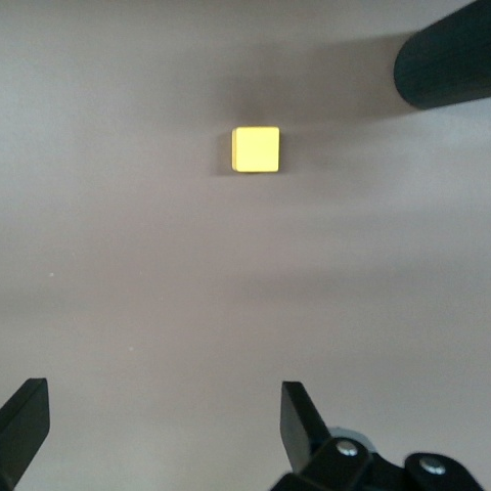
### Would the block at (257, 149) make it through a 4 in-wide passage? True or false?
true

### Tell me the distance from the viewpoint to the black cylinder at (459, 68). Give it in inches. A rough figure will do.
15 in

